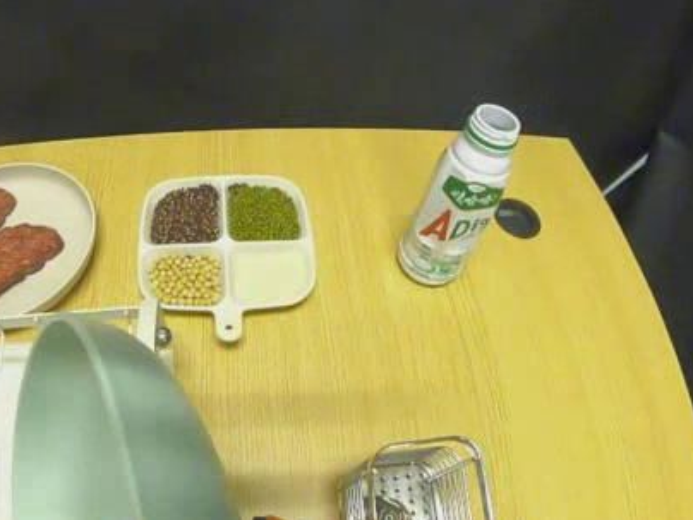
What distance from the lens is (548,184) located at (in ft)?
2.14

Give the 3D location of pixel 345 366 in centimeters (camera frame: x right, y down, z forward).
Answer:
(0.1, 10.0, 45.6)

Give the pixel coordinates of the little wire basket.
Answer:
(421,505)

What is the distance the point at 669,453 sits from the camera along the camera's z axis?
1.471 feet

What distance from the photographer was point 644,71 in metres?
0.72

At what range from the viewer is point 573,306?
53.5cm

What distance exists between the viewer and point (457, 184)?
16.39 inches

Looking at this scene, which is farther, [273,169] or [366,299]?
[273,169]

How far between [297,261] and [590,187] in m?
0.41

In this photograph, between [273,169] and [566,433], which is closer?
[566,433]

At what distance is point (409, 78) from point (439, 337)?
1.338 ft

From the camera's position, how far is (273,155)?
23.69 inches

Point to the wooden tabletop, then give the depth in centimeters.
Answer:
(486,386), 46.4 centimeters

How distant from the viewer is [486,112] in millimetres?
389

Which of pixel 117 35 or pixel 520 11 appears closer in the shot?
pixel 117 35

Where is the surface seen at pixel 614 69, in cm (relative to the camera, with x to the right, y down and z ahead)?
(41.2, -32.4, 72.5)

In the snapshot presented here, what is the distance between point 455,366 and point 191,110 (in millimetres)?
475

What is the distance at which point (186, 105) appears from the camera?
0.67 meters

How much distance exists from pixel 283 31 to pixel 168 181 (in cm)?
25.8
